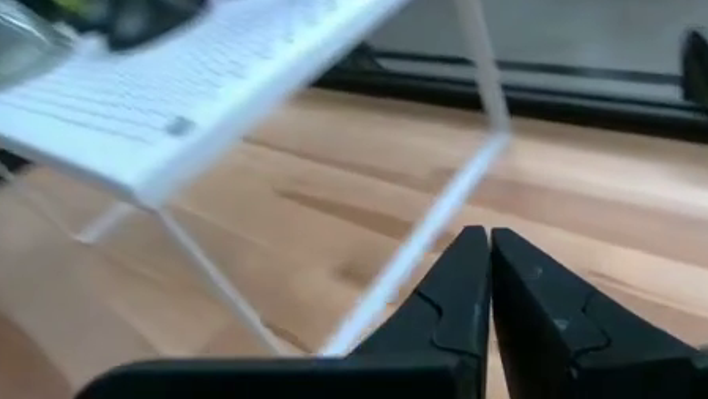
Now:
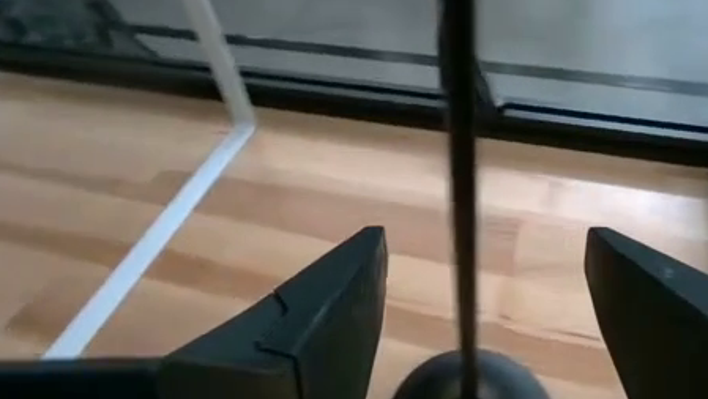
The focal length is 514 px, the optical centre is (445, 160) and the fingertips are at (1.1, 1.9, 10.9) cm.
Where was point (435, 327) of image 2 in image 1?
[703, 326]
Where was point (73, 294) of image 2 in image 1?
[373, 257]
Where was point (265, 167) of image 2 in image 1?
[521, 169]
